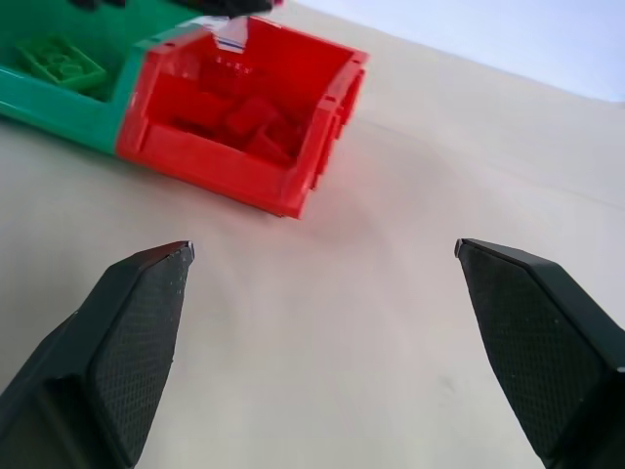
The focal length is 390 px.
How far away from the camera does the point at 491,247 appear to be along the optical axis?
9.0 centimetres

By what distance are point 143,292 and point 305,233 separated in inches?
6.92

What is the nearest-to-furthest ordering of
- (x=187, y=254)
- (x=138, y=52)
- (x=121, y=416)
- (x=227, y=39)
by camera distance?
(x=121, y=416)
(x=187, y=254)
(x=138, y=52)
(x=227, y=39)

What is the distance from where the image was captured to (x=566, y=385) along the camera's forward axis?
6.3 cm

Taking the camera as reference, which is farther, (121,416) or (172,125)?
(172,125)

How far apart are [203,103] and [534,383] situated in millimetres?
254

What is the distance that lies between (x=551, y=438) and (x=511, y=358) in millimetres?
15

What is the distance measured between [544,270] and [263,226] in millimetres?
184

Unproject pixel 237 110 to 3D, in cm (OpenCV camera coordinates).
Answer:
(-4.7, -8.3, 26.4)

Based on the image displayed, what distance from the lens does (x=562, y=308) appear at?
0.07 metres

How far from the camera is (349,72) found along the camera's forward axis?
27.9 cm

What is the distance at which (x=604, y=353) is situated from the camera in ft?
0.19

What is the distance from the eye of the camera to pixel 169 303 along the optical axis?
0.09 metres

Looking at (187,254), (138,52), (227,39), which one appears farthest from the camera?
(227,39)

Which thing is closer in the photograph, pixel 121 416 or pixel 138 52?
pixel 121 416

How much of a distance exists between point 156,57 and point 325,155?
0.12m

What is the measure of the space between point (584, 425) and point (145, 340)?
75mm

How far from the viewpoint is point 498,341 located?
8.3cm

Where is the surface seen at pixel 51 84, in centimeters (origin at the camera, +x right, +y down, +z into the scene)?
(-16.2, -9.4, 24.4)

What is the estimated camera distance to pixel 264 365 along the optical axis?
0.17m

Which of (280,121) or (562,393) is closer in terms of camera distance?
(562,393)

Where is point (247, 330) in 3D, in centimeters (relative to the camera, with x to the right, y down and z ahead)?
(-2.9, 4.7, 18.7)

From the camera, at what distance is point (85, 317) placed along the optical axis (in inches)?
2.45
